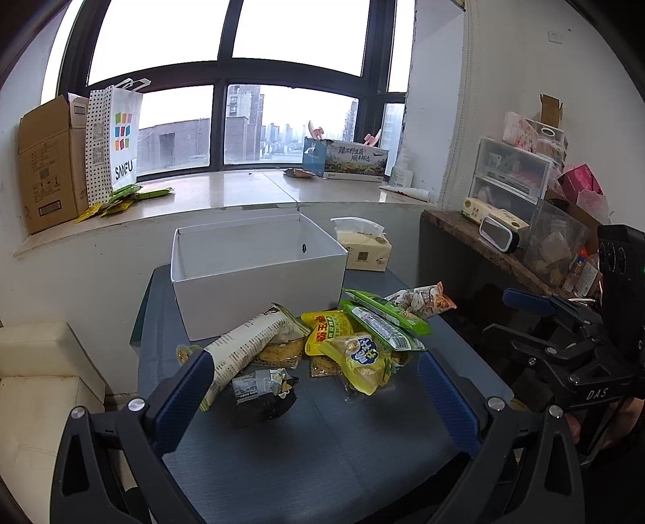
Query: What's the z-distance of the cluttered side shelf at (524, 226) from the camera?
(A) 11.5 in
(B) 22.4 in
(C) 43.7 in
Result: B
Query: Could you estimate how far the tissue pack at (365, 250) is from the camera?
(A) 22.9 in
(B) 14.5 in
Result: A
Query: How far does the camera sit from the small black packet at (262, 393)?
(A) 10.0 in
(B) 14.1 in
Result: A
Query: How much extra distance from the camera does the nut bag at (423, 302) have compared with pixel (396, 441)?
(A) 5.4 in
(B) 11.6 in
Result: A
